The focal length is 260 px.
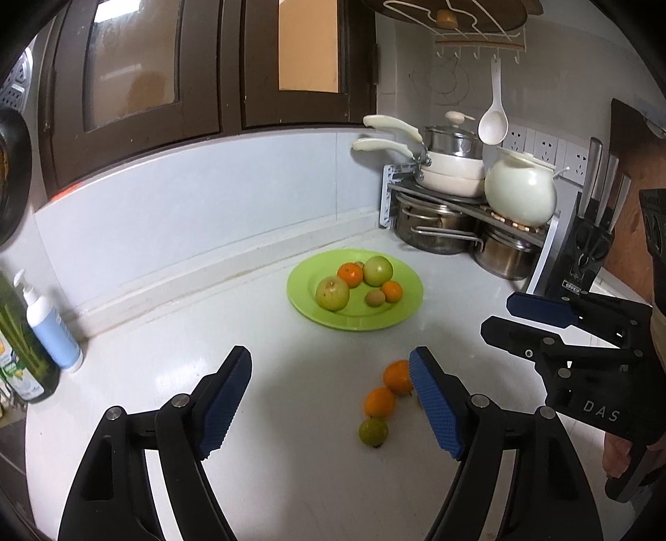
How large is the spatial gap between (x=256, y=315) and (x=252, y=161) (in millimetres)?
257

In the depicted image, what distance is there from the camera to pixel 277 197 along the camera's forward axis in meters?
0.451

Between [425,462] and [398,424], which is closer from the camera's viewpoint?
[425,462]

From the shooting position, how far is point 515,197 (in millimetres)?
336

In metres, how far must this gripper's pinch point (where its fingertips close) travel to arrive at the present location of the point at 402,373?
0.152

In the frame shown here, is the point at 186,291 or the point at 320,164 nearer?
the point at 186,291

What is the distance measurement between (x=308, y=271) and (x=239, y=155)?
0.771 feet

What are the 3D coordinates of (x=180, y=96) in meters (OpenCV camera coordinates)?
(-0.261, -0.323, 0.297)

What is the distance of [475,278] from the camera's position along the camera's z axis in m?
0.454

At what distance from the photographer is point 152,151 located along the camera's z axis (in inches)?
12.39

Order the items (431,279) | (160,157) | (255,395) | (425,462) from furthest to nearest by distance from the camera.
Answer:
1. (431,279)
2. (160,157)
3. (255,395)
4. (425,462)

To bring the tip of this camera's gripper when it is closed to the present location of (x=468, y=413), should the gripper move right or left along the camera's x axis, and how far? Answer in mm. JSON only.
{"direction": "right", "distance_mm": 45}

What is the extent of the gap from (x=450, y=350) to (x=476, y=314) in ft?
0.337

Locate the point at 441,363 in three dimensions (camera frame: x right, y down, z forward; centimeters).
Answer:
(14.1, 10.4, 29.4)

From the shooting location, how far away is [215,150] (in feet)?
1.111

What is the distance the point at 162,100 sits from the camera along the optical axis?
0.944ft

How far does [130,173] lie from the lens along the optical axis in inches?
10.54

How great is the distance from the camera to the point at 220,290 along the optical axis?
0.421m

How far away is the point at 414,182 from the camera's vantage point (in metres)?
0.534

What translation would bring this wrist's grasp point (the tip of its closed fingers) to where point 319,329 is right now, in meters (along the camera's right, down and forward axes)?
(-0.016, 0.030, 0.219)

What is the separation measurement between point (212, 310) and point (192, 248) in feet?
0.376

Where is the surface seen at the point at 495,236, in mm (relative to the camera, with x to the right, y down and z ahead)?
(329, -92, 427)

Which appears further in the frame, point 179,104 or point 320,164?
point 320,164

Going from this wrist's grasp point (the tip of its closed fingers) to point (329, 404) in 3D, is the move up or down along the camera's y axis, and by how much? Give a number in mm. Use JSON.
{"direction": "down", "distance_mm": 97}

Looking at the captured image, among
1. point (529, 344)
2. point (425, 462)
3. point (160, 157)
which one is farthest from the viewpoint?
point (160, 157)

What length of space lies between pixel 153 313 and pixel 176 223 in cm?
16.1

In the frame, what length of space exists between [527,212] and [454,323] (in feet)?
0.787
